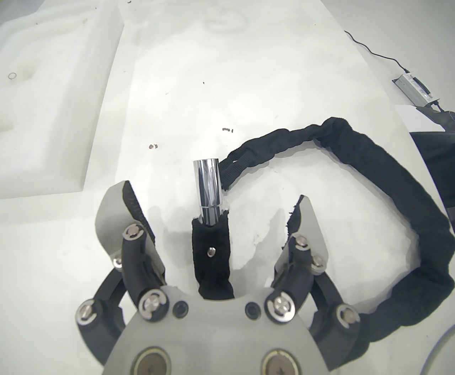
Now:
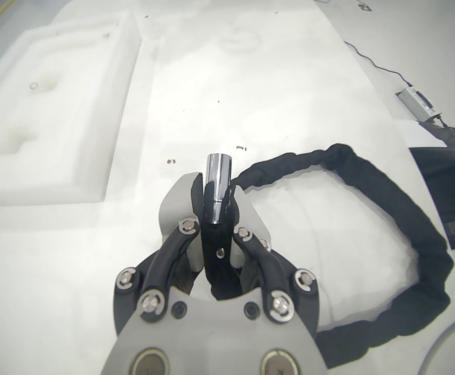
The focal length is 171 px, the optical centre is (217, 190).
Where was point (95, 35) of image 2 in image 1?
[75, 21]
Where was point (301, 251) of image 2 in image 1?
hidden
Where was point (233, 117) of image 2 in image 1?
[218, 98]
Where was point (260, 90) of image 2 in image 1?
[247, 69]
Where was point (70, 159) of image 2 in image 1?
[42, 145]
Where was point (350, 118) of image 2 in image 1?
[343, 96]
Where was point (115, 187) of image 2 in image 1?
[94, 175]
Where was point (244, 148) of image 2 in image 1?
[231, 130]
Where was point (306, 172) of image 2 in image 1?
[300, 150]
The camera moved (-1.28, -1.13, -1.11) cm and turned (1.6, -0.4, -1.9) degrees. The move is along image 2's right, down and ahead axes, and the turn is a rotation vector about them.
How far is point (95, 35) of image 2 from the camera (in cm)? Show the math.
Same point in image 1: (75, 21)
Lens distortion: too large to triangulate
Depth ≈ 24.0 cm
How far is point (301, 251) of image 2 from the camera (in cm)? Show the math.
Same point in image 1: hidden, so can't triangulate
Depth ≈ 15.1 cm
